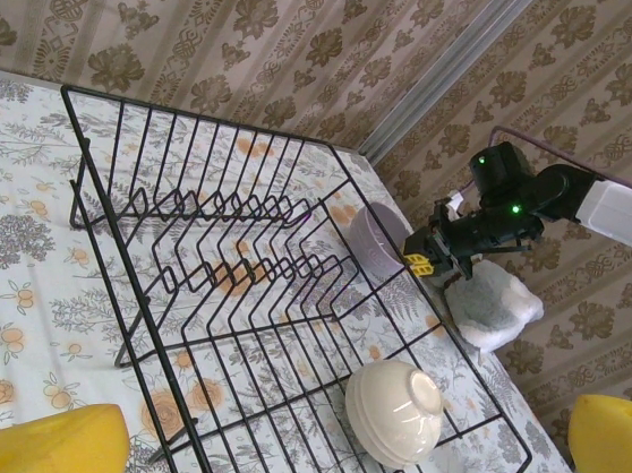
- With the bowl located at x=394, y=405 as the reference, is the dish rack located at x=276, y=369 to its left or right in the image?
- left
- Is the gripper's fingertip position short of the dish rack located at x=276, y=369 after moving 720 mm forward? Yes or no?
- no
